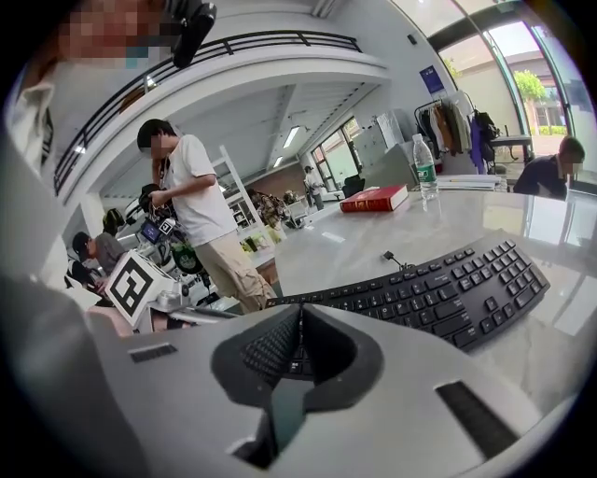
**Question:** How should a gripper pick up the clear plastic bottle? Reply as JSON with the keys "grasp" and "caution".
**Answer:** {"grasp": "close the jaws around the sides of the bottle and keep it upright", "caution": "squeeze gently, since thin plastic can crumple"}

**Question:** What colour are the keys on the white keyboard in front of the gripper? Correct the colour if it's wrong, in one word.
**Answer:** Black

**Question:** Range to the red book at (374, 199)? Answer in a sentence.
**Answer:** That's 1.6 feet.

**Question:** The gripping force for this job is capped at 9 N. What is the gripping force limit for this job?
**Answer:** 9 N

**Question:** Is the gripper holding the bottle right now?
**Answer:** No, the gripper's jaws are not holding the bottle.

